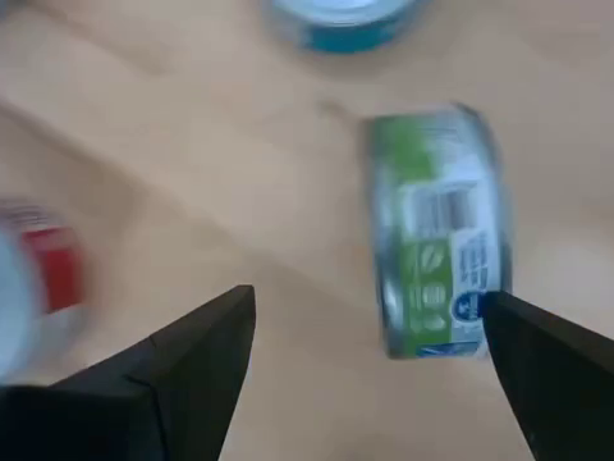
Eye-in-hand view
[INFO] the green-sided tin near (440, 206) horizontal side vs hand: right
[INFO] the blue-lidded tin near (331, 26) approach depth from the jaw tips (meters): 0.076
[INFO] required lateral move for the blue-lidded tin near (331, 26): left
[INFO] up/down move to align with the blue-lidded tin near (331, 26) (tool frame) (meters; use signs: + is up): 0.074
[INFO] tool tip to the green-sided tin near (440, 206) along axis (meters): 0.008
